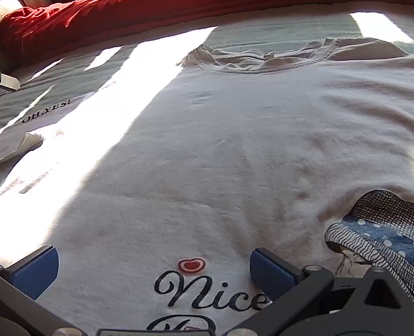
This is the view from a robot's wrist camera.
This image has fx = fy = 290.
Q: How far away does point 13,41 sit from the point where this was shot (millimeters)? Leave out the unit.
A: 911
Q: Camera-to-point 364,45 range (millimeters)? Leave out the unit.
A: 296
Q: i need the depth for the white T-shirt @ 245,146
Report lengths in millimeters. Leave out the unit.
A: 218
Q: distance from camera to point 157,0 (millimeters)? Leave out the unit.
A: 665
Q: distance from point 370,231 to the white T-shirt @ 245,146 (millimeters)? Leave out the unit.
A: 110
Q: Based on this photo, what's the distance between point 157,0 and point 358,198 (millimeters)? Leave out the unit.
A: 704
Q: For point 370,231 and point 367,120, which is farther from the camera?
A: point 367,120
